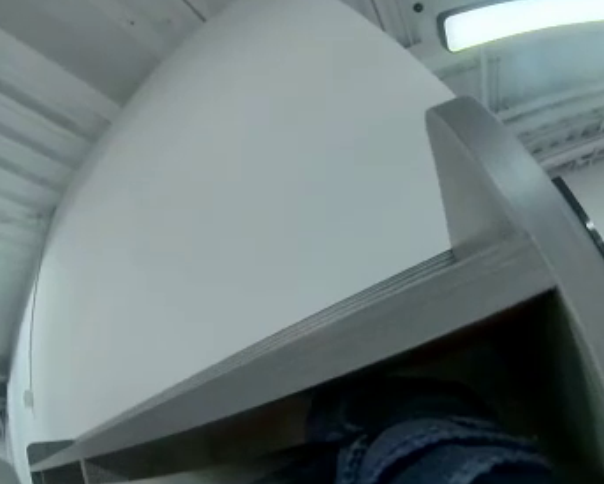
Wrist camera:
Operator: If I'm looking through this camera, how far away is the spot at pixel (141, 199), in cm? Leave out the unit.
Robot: 55.5
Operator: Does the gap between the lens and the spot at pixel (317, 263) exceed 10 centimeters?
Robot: yep
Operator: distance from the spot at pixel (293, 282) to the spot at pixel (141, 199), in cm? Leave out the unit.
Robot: 46.5
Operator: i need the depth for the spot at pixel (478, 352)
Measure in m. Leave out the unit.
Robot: 0.130
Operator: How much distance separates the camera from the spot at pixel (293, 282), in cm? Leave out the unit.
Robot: 24.7
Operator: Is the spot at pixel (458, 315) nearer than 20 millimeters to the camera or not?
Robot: nope
